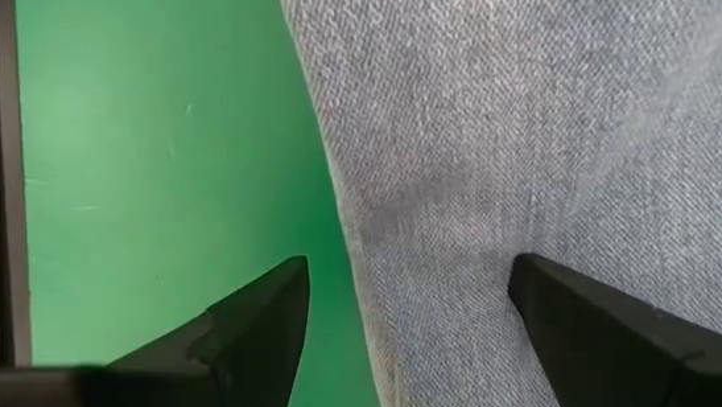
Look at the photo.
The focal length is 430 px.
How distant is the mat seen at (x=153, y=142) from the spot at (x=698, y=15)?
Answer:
My estimate is 128 mm.
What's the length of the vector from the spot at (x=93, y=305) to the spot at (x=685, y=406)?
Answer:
Around 135 mm, point to point.
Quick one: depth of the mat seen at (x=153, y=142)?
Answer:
Somewhere near 110 mm.
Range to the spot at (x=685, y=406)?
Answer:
It's roughly 55 mm from the lens.
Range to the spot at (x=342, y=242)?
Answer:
The camera is 109 mm from the spot at (x=342, y=242).
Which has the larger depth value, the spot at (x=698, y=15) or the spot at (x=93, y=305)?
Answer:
The spot at (x=93, y=305) is the more distant one.
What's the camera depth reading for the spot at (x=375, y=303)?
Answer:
It's 108 mm away.
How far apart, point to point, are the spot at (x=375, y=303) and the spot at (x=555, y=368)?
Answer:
It comes to 43 mm.
